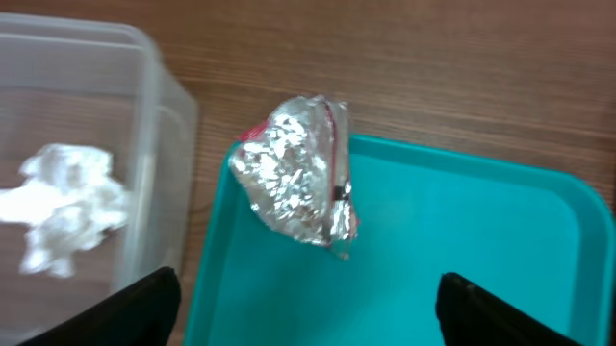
Looking at this photo, what's the depth of the spot at x=35, y=309? Answer in centimeters. Round it.
26 cm
For this image, determine the depth of the spot at x=471, y=61. Answer in centimeters. Round it.
27 cm
I need to know: is the spot at x=47, y=72 over 10 cm from the camera?
Yes
The spot at x=134, y=68 and the spot at x=424, y=284: which one is nearer to the camera?
The spot at x=134, y=68
Range to the spot at x=476, y=160? Answer in centimeters. Round it.
25 cm
